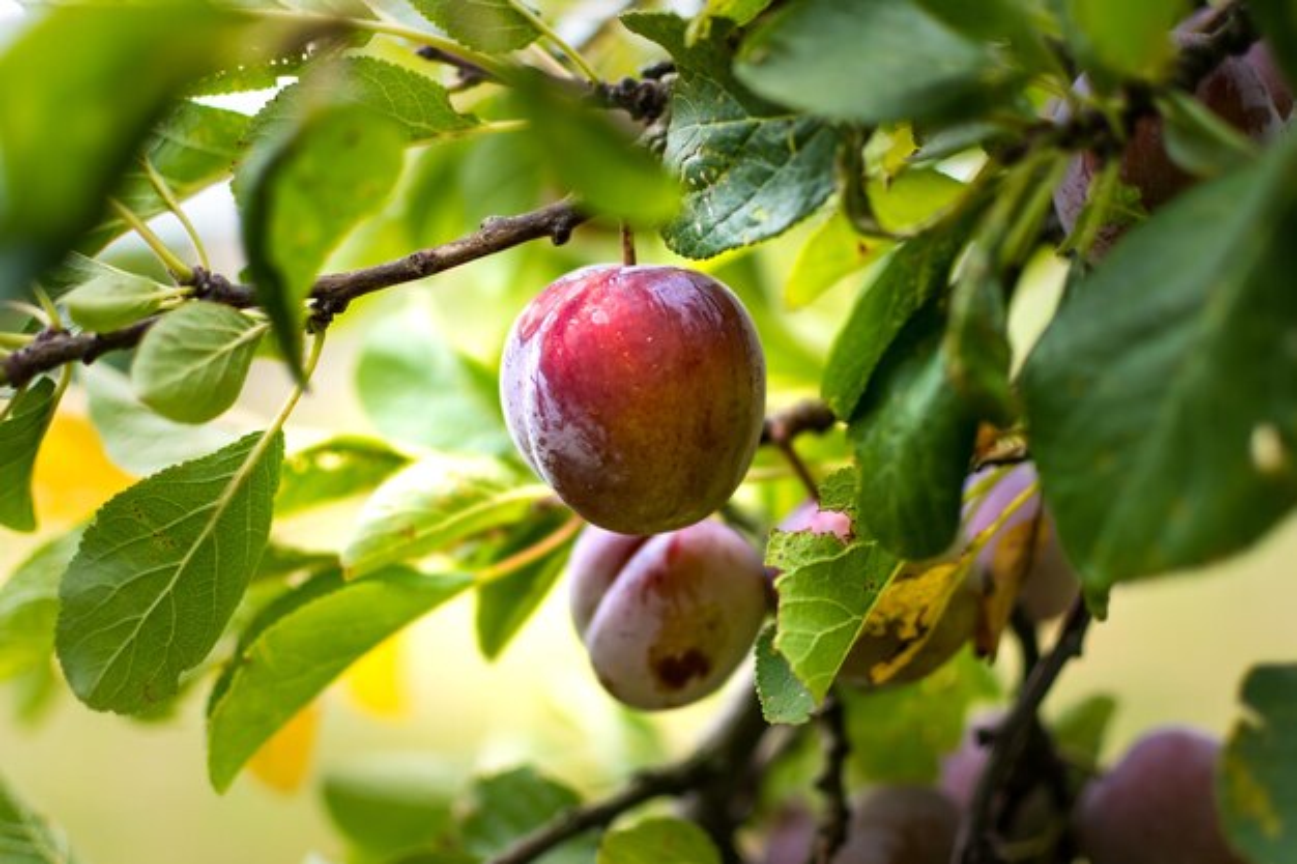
Could a parallel gripper set to 0.063m close around the plum fruit at pixel 635,394?
Options: Yes | No
Yes
how long is the green leaf at pixel 164,574
Options: 0.054m | 0.165m | 0.094m | 0.031m
0.054m
Please work out how wide the green leaf at pixel 164,574 is.
Options: 0.028m | 0.041m
0.028m
